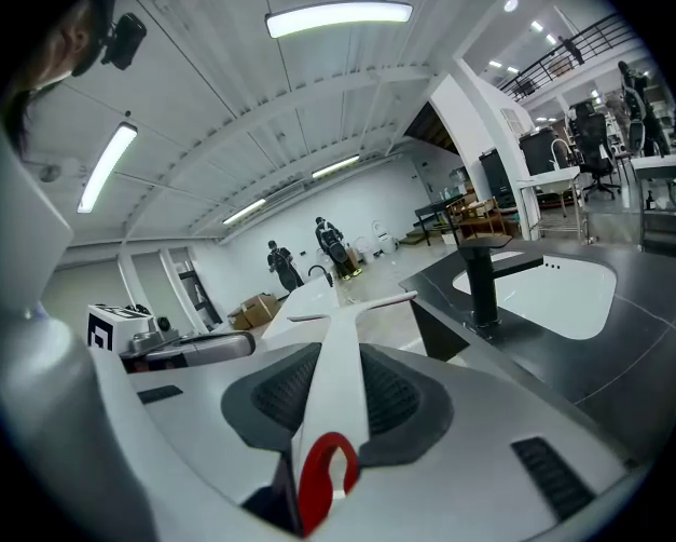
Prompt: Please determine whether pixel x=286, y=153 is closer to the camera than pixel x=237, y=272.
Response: yes

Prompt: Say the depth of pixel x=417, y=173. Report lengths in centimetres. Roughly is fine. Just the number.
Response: 442

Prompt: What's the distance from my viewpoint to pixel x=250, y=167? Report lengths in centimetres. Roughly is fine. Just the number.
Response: 253

